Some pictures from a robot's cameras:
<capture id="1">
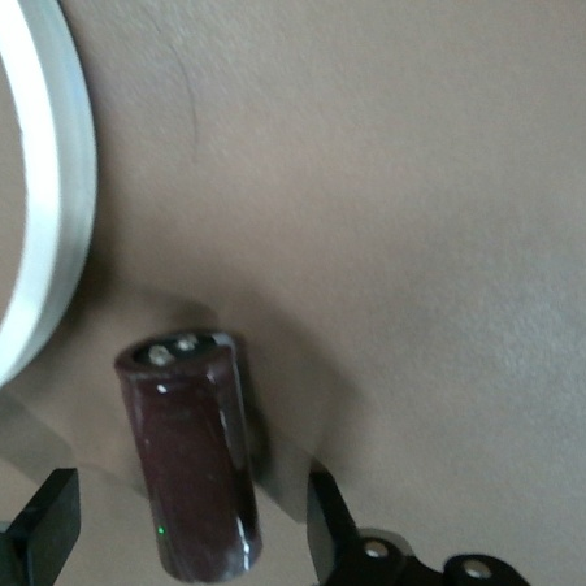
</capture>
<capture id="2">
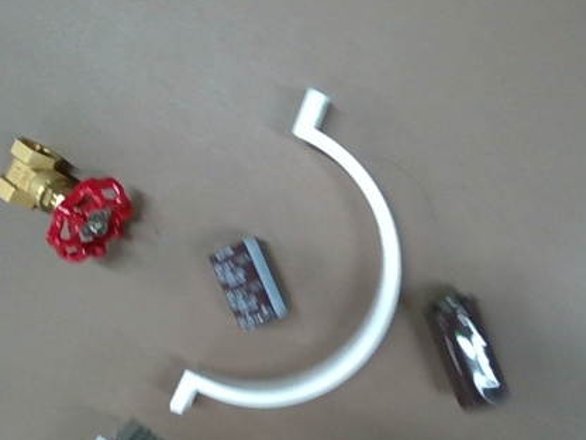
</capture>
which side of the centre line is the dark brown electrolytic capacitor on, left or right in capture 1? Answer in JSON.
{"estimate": "left"}

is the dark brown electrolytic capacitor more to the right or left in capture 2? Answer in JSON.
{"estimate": "right"}

